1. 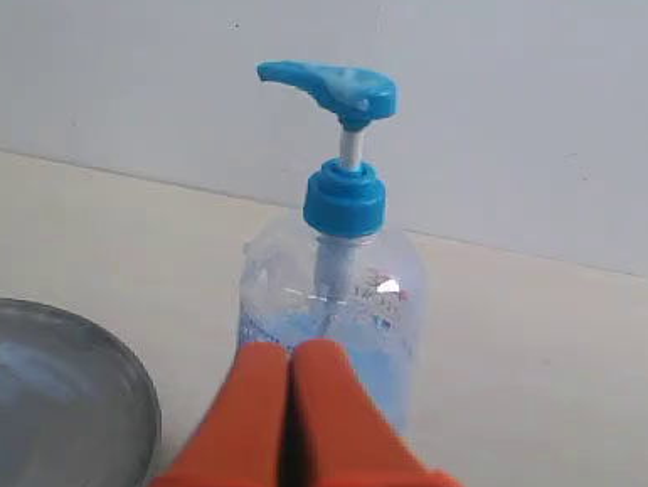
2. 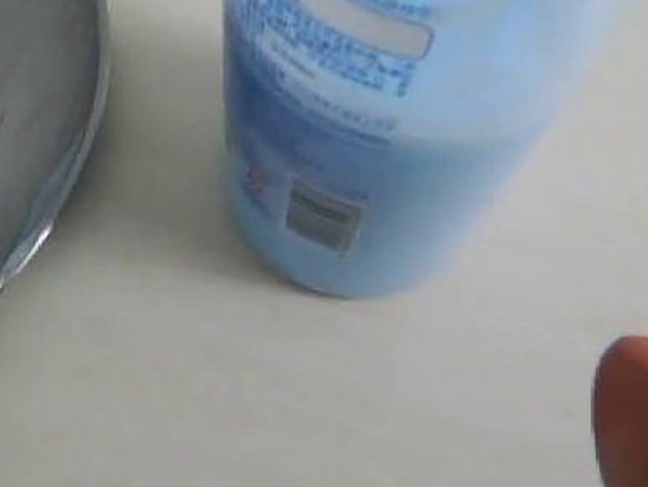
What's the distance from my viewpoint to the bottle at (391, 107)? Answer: 0.158 m
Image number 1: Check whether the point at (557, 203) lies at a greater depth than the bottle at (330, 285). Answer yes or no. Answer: Yes
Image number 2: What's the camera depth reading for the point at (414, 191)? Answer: 0.194 m
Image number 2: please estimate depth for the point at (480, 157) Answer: 0.183 m
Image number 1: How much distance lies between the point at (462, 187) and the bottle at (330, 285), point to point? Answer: 0.371 m
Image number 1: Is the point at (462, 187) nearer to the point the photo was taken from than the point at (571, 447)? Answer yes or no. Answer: No
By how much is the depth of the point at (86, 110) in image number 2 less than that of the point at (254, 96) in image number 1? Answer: 0.435 m
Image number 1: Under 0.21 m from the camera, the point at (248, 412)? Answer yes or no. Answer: Yes
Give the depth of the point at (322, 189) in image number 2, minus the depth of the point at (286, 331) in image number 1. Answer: -0.157 m
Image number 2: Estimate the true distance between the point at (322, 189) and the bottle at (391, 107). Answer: 0.044 m
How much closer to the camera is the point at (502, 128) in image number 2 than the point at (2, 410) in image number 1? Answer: 0.339 m
